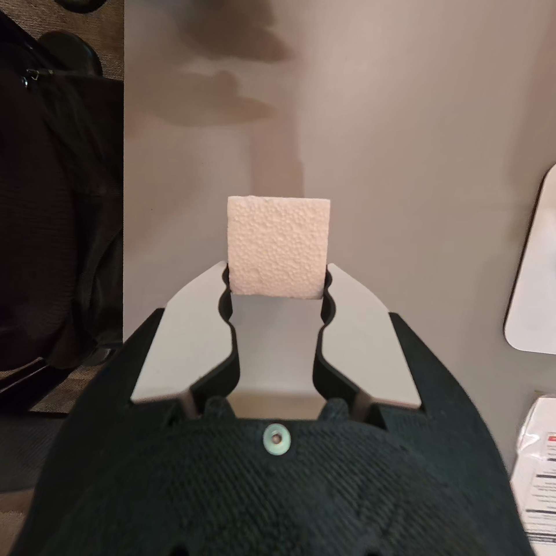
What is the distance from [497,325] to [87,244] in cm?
52.6

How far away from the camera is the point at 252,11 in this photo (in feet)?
0.778

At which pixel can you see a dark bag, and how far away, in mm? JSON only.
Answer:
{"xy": [60, 210], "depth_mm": 259}

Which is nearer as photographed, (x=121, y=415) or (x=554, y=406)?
(x=121, y=415)

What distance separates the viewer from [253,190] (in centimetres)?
26.4

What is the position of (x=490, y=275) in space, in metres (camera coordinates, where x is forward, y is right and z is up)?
(0.280, 0.255, 0.003)

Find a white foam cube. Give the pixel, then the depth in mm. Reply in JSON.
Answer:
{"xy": [278, 243], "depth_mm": 112}

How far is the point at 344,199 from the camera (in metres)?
0.266

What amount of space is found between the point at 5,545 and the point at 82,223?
2027mm

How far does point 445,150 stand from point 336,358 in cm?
30.1

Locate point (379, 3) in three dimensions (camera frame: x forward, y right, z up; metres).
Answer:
(0.237, 0.103, 0.279)

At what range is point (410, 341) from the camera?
0.262 feet

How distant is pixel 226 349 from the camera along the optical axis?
0.075 metres

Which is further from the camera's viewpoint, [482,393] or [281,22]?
[482,393]

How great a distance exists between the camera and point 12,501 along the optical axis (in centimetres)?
115.9

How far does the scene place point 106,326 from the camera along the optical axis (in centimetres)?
34.2

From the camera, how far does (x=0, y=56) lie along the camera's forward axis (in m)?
0.292

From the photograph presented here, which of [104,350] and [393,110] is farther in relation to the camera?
[104,350]

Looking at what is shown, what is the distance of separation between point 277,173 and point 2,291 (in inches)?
12.67
